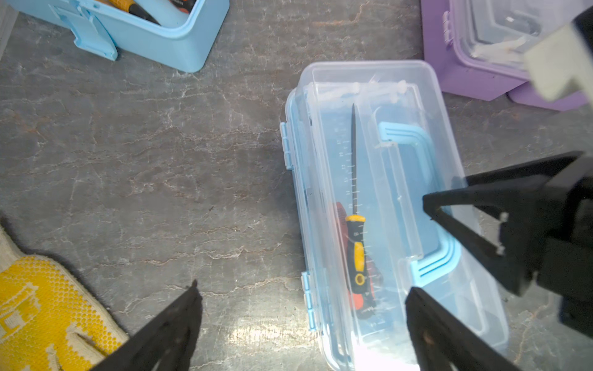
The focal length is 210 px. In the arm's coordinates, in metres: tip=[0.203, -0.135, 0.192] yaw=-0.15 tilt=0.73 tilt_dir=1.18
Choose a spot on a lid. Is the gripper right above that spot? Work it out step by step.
Lid: at (499, 27)
Spot straight below the gripper: (269, 260)
Gap right in the picture ~ 0.293 m
Gap up in the picture ~ 0.283 m
Picture right, in the arm's axes = (cos(yaw), sin(yaw)) = (cos(-0.15), sin(-0.15)) = (0.989, -0.149)
Picture up, in the arm's axes = (-sin(yaw), cos(yaw)) = (0.149, 0.989)
Move = gap right * picture right + gap up * picture up = 0.293 * (0.989, -0.149) + 0.283 * (0.149, 0.989) = (0.332, 0.236) m
Goal = tip + move = (0.203, -0.135) + (0.332, 0.236) = (0.535, 0.101) m
Distance to move = sqrt(0.332**2 + 0.236**2) = 0.407 m
Lined up (within 0.02 m)? 0.407 >= 0.02, so no
